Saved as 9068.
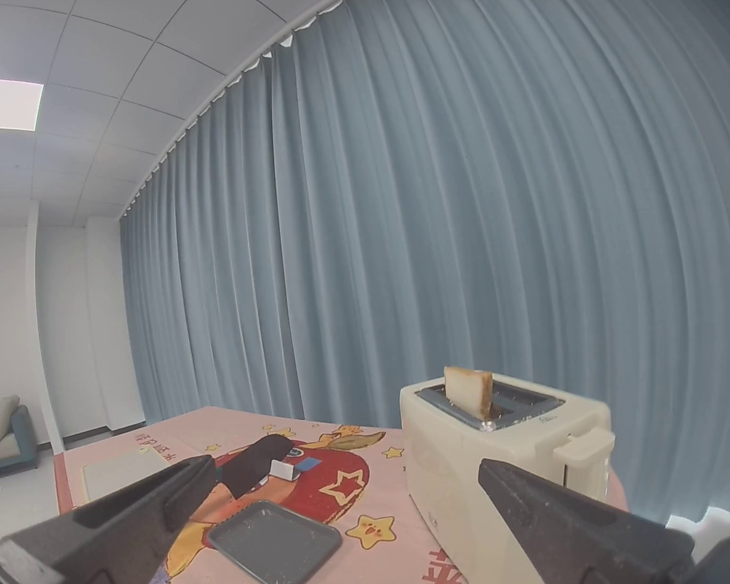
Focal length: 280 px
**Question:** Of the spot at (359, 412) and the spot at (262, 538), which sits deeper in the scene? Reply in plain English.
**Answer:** The spot at (359, 412) is further.

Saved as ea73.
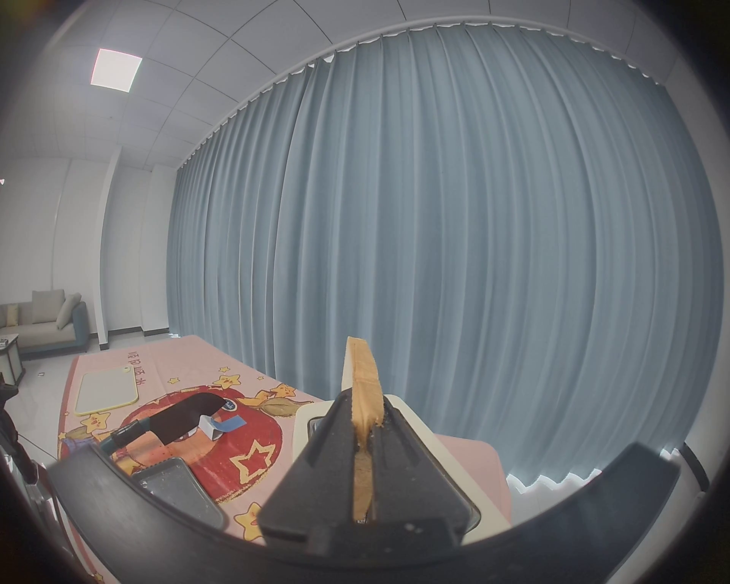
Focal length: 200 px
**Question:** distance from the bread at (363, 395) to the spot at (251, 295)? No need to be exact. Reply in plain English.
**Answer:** Roughly 142 cm in a straight line.

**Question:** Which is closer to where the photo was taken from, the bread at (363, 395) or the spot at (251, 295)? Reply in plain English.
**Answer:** The bread at (363, 395), by the look of it.

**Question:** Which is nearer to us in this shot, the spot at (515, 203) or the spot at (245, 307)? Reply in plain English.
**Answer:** Pretty sure it's the spot at (515, 203).

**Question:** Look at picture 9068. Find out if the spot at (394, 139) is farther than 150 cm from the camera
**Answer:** no

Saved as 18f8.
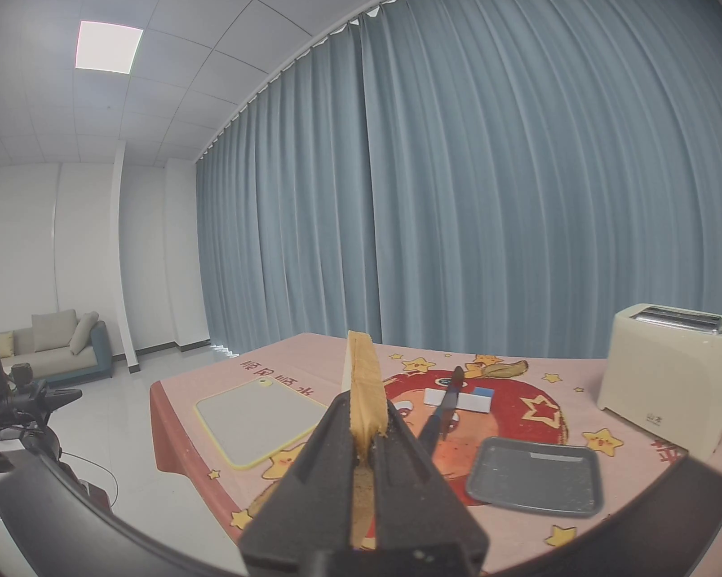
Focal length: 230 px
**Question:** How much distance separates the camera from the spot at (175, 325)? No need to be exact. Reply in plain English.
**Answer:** 289 cm or so.

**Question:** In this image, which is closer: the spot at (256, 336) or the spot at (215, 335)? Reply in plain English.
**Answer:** The nearer one is the spot at (256, 336).

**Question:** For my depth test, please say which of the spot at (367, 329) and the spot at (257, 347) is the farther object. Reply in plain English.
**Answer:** The spot at (257, 347) sits farther back.

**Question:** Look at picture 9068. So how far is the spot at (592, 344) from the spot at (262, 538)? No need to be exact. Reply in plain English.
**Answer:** roughly 103 cm

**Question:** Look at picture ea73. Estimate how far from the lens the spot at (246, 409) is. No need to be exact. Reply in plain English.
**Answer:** Roughly 36 cm from the viewpoint.

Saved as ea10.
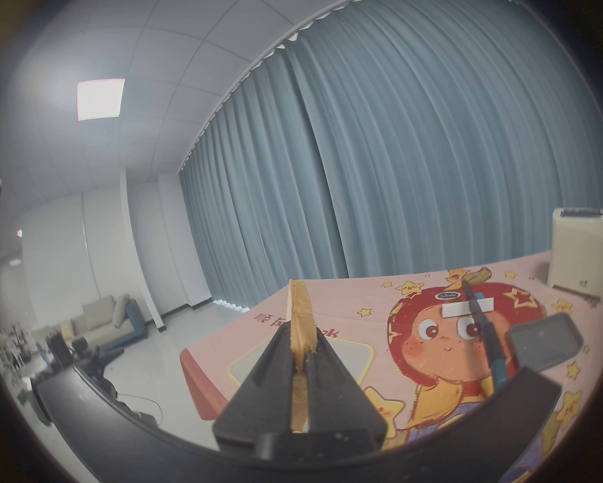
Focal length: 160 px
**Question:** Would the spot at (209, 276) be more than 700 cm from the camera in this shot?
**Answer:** no

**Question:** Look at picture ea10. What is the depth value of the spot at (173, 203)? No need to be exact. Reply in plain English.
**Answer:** Depth: 280 cm.

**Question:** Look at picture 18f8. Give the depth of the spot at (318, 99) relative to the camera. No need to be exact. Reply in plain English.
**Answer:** 139 cm.

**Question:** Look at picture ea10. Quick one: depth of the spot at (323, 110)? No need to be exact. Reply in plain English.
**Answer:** Approximately 100 cm.

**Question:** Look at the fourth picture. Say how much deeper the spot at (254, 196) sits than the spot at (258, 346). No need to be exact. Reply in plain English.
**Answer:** Just about 124 cm.

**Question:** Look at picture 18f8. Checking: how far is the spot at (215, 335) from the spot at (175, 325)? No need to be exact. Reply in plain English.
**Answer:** Somewhere around 66 cm.

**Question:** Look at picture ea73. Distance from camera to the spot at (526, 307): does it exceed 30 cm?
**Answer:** yes

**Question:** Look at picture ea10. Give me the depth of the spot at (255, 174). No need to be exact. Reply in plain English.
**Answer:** Its depth is about 152 cm.

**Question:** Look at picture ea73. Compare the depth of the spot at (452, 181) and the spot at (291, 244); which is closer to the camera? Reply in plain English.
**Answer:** That would be the spot at (452, 181).

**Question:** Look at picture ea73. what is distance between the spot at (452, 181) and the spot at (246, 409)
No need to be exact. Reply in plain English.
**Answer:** My estimate is 105 cm.

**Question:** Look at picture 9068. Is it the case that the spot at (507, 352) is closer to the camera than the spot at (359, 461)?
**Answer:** no

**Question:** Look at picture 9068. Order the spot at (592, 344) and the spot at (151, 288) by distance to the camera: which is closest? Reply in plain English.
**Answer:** The spot at (592, 344) sits closer.

